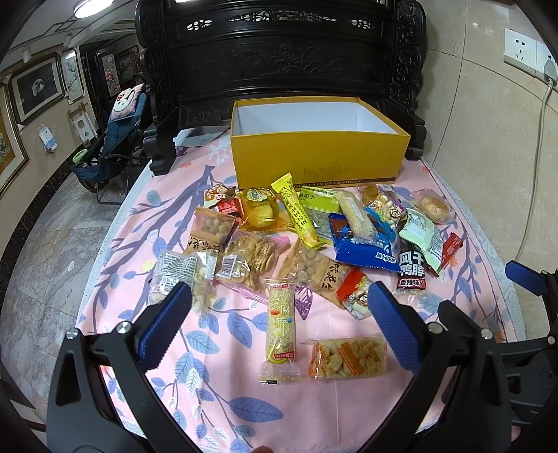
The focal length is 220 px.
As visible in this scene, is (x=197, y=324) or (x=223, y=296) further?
(x=223, y=296)

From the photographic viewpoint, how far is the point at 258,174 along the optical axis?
0.35 meters

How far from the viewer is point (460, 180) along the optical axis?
0.38 meters

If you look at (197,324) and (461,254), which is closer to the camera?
(197,324)

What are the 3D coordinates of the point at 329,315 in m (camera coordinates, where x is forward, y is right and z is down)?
(0.239, 0.062, 0.116)

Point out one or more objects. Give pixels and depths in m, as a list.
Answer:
- rice-bar packet (280, 328): 0.211 m
- open yellow box (317, 159): 0.344 m
- pink leaf-print tablecloth (223, 383): 0.183 m
- blue folding chair (115, 146): 1.246 m
- dark carved wooden cabinet (286, 59): 0.451 m
- orange cracker packet (348, 357): 0.178 m

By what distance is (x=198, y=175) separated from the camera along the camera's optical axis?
0.43 m

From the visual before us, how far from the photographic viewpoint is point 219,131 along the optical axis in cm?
59.4

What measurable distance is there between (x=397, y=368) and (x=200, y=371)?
0.766 feet

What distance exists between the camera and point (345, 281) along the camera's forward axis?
0.794 feet

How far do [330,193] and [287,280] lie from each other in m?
0.18

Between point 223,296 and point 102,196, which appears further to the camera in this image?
point 102,196

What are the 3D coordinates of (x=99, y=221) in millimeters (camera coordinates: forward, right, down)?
(1361, -1540, 3)

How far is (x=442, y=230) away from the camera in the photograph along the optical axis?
12.67 inches

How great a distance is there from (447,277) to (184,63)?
75.5cm

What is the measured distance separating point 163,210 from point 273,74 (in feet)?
1.46

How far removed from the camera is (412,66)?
359 millimetres

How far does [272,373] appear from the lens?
18.2 cm
